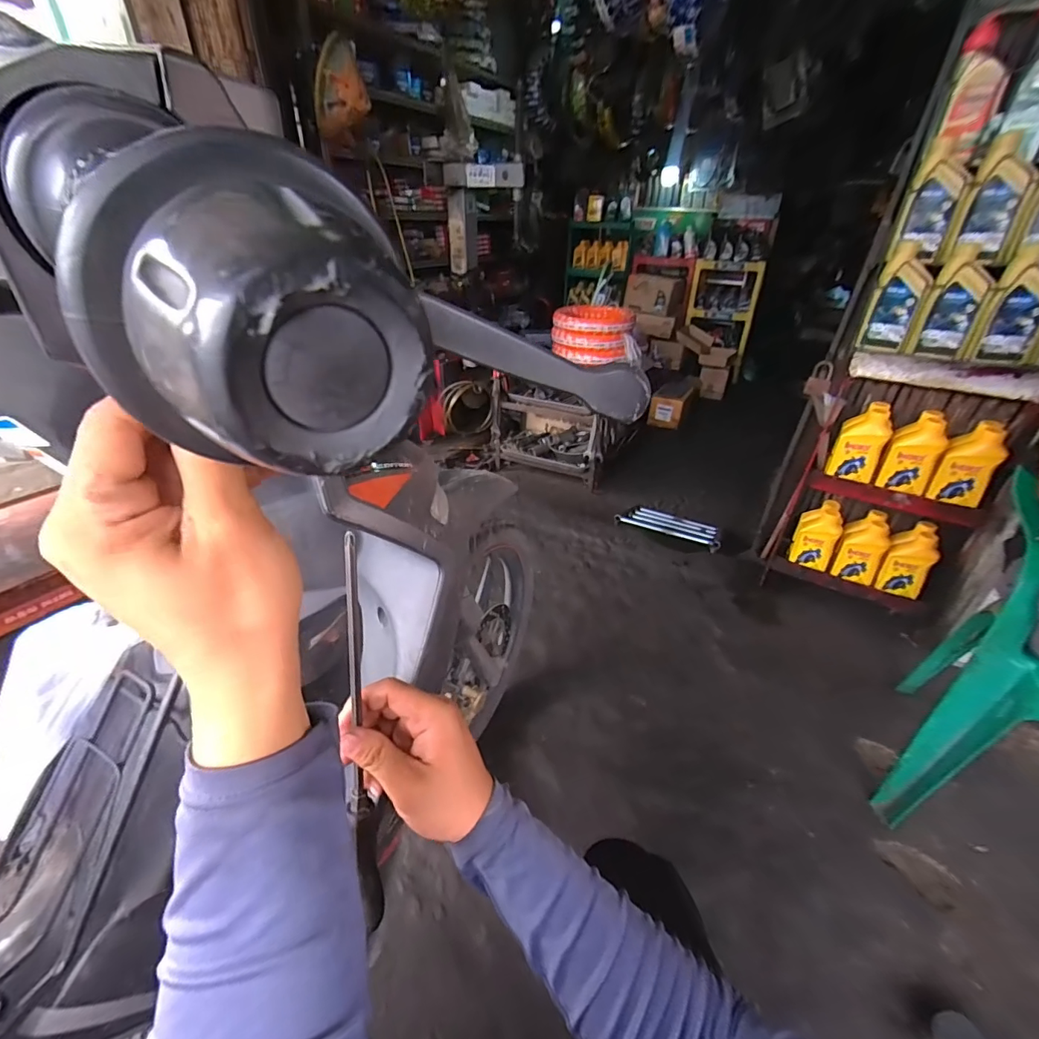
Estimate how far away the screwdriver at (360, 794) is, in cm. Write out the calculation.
Edge pixels: (345, 532), (377, 929)
Actual size across the line of sight ≈ 27.5 cm
Size in the image = √((377 - 345)² + (929 - 532)²) = 398 px
Focal length ≈ 470 px
Depth = focal length × actual size / size in the image = 470 × 27.5 / 398 = 32.5 cm
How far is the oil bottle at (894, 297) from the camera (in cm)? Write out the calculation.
Edge pixels: (915, 244), (865, 349)
Actual size across the line of sight ≈ 25.6 cm
Size in the image = √((915 - 865)² + (349 - 244)²) = 116 px
Depth = focal length × actual size / size in the image = 470 × 25.6 / 116 = 103.7 cm
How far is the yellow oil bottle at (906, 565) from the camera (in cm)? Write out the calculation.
Edge pixels: (926, 521), (896, 596)
Actual size across the line of sight ≈ 22.8 cm
Size in the image = √((926 - 896)² + (596 - 521)²) = 81 px
Depth = focal length × actual size / size in the image = 470 × 22.8 / 81 = 132.3 cm
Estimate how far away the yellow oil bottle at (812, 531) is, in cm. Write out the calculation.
Edge pixels: (831, 499), (804, 567)
Actual size across the line of sight ≈ 22.4 cm
Size in the image = √((831 - 804)² + (567 - 499)²) = 73 px
Depth = focal length × actual size / size in the image = 470 × 22.4 / 73 = 144.2 cm
